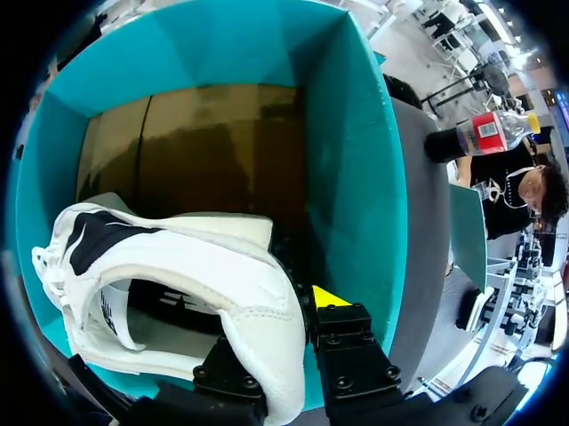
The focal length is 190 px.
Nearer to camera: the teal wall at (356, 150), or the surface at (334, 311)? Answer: The surface at (334, 311)
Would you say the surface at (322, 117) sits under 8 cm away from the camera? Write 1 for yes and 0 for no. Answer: 0
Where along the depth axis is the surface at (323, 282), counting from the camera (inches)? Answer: 6.8 in
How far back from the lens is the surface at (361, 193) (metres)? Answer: 0.113 m
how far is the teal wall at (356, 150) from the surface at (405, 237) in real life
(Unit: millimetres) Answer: 65 mm
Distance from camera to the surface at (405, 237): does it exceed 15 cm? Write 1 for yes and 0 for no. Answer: 0
